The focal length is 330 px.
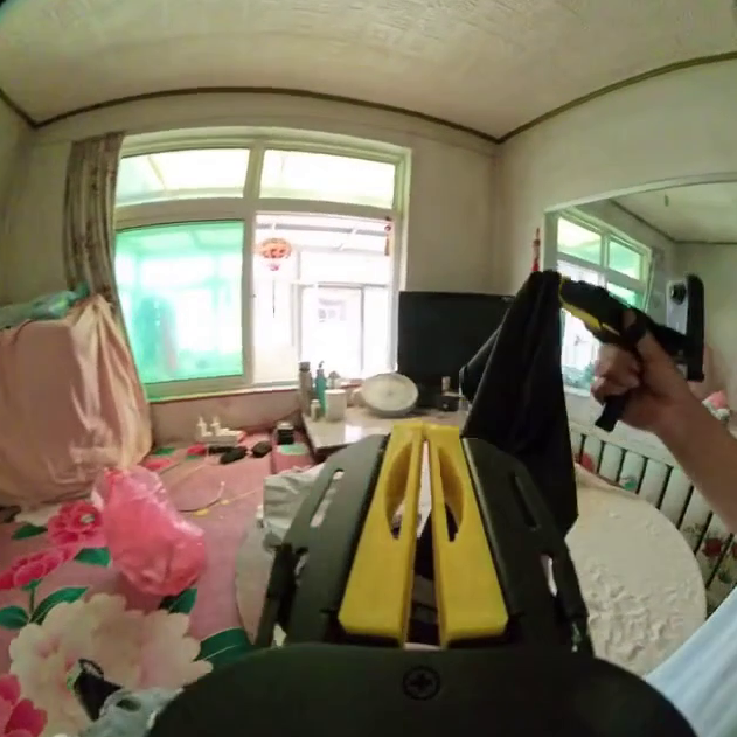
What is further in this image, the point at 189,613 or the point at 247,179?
the point at 247,179

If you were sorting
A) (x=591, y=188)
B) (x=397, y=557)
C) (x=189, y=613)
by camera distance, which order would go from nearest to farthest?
(x=397, y=557)
(x=189, y=613)
(x=591, y=188)

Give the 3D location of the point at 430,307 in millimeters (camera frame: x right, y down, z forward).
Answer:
(365, -375, 1979)

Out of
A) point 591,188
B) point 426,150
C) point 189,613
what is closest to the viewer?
point 189,613

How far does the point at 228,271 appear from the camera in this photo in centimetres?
190.2

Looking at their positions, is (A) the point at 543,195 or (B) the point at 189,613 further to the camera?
(A) the point at 543,195

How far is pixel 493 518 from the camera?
2.90 inches

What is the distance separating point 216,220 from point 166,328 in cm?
69.7

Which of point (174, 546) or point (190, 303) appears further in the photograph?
point (190, 303)

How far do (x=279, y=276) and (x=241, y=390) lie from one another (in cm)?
72.6

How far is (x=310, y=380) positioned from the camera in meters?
1.913

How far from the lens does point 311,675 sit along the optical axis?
0.129 ft

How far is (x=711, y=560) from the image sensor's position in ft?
2.253

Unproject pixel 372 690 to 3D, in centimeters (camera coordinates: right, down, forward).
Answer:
(-0.2, 5.0, 3.6)

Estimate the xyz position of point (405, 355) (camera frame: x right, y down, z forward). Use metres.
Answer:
(0.228, -0.083, 2.043)

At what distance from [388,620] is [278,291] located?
83.70 inches

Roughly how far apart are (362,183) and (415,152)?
0.409 m

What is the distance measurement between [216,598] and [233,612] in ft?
0.236

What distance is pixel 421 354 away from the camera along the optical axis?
2.023 m

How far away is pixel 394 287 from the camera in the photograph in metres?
2.157

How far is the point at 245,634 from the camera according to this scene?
0.532 meters

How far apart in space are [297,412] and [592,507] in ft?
5.422

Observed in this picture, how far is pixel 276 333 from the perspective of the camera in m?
2.061
